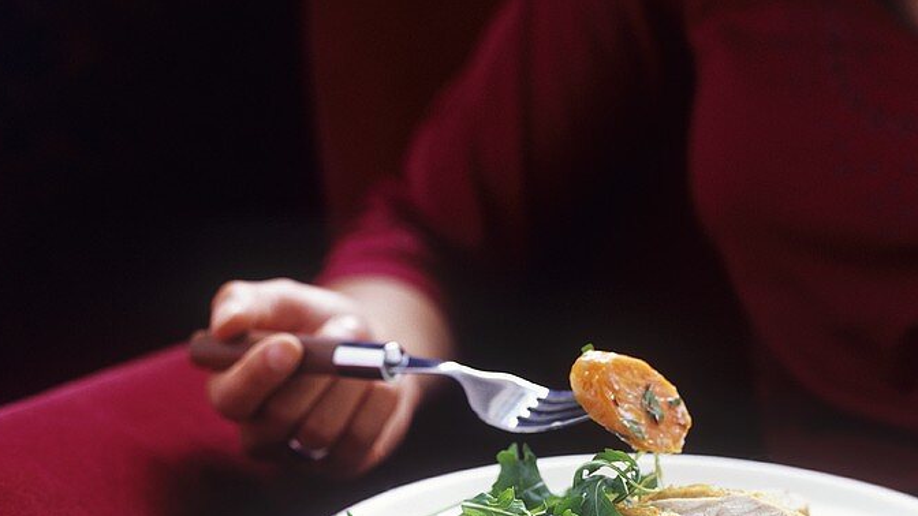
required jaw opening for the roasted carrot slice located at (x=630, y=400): 2.8 centimetres
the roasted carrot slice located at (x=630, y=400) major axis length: 4.9 centimetres
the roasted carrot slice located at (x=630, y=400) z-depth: 74.3 centimetres
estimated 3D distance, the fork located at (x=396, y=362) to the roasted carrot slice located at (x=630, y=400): 12.0 centimetres
